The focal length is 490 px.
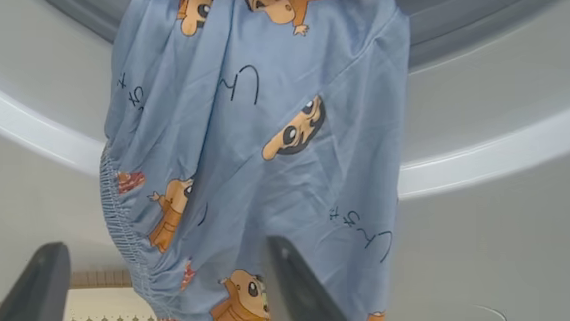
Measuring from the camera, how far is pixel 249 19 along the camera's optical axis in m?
0.210

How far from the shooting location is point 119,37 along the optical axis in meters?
0.208

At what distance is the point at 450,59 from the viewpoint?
0.886 feet

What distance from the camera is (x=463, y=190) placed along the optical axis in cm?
32.8

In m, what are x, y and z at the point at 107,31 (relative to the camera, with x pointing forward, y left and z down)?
(0.244, 0.090, -0.068)

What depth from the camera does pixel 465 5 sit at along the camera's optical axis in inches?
10.08

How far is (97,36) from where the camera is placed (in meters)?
0.247

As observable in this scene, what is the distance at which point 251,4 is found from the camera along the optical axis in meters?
0.214

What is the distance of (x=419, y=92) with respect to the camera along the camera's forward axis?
11.14 inches

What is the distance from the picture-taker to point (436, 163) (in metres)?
0.315
